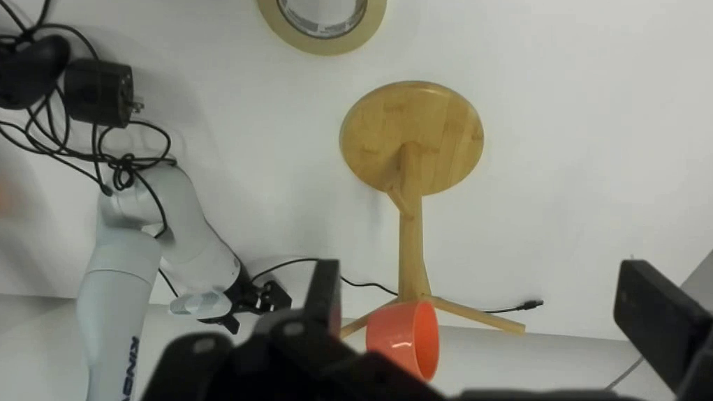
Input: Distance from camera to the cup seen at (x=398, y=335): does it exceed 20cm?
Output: Yes.
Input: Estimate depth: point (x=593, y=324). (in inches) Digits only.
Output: 34.7
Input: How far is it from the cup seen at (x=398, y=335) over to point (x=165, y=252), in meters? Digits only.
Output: 0.435
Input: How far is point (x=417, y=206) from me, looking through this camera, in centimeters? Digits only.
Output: 52.1
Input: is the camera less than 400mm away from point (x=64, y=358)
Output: No.
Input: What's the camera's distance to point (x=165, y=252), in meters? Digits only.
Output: 0.690
